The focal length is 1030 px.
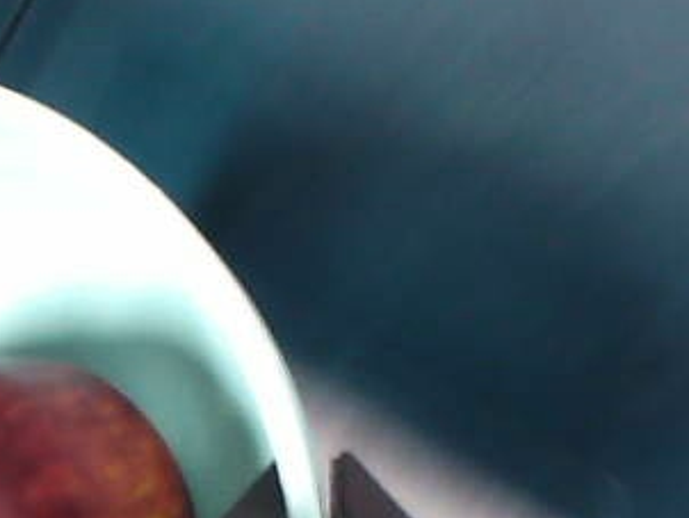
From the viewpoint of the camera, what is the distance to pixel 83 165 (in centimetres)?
10.5

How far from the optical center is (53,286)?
143 mm

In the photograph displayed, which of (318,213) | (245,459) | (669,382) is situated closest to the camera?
(245,459)

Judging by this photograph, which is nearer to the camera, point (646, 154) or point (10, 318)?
point (10, 318)

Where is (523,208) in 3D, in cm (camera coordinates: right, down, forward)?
(4.0, -1.1, 22.9)

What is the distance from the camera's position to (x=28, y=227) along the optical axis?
0.137m

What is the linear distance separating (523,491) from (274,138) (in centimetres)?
9.8

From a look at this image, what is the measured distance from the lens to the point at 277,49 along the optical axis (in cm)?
24.7

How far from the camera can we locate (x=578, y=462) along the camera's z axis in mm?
217

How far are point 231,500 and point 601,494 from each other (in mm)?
105

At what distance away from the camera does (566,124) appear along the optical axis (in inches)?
9.09

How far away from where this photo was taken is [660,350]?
0.218m

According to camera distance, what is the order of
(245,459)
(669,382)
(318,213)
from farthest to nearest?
1. (318,213)
2. (669,382)
3. (245,459)

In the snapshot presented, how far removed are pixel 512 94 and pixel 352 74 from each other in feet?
0.123

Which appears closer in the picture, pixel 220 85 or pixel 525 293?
pixel 525 293

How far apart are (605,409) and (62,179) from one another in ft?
0.442

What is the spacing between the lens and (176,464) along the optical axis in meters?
0.135

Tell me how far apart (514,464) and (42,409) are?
0.412 ft

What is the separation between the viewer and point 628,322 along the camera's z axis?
0.221 metres

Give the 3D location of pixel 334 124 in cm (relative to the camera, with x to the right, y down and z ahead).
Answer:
(-0.2, -3.2, 24.1)

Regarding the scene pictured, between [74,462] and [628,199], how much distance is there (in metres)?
0.148

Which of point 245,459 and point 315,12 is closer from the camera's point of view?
point 245,459

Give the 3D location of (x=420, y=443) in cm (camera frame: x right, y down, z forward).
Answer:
(1.6, 4.0, 22.3)
